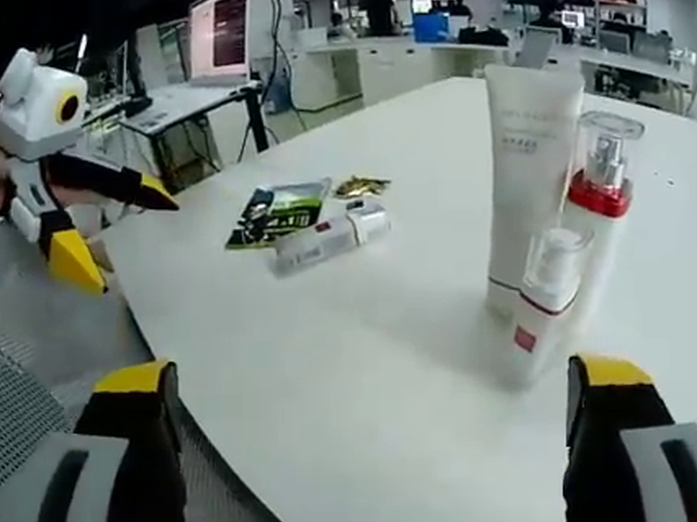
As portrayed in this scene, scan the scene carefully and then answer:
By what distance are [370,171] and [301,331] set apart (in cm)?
31.0

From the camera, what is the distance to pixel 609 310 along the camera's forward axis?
9.24 inches

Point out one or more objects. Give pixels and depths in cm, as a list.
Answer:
- tall white tube [529, 187]: 18.9 cm
- small white spray bottle [542, 301]: 15.8 cm
- red collar [601, 197]: 14.9 cm

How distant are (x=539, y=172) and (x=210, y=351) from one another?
0.29 m

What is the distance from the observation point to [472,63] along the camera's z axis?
7.668ft

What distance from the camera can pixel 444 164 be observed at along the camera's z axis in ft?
1.64

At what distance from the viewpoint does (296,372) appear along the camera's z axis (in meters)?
0.26

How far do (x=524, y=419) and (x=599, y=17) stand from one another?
16.402 feet

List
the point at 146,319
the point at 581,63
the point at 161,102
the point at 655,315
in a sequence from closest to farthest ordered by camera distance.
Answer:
the point at 655,315 → the point at 146,319 → the point at 161,102 → the point at 581,63

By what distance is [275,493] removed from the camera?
0.18m

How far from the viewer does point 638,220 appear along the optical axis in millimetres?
311

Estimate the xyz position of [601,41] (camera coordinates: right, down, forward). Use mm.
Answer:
(2842, -2370, 2511)

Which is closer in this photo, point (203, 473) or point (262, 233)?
point (203, 473)

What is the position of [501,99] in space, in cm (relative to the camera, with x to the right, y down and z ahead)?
(9.0, -9.4, 17.3)

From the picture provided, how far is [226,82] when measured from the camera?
685mm

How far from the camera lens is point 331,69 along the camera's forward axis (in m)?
3.45

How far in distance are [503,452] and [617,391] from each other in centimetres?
13.7

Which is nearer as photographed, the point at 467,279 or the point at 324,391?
the point at 324,391
